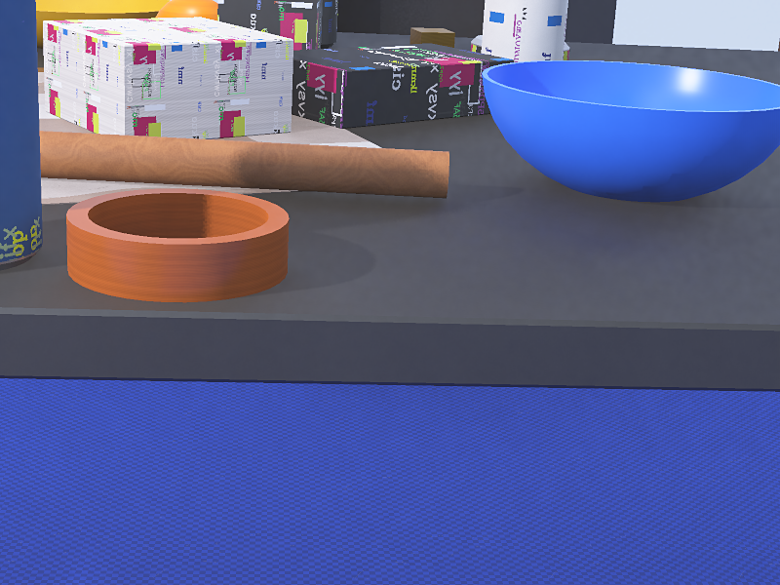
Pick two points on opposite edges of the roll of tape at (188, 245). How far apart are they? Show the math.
True size ≈ 9.0 cm
Opposite edges: (67, 245), (288, 245)
Apparent size = 288 - 67 = 221 px
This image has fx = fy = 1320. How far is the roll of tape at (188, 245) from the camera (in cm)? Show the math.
Distance = focal length * true size / apparent size = 1320 * 9.0 / 221 = 53.8 cm
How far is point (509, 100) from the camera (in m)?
0.711
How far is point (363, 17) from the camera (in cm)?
286.5
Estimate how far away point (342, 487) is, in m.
2.046
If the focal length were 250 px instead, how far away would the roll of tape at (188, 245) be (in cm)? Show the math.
Distance = focal length * true size / apparent size = 250 * 9.0 / 221 = 10.2 cm
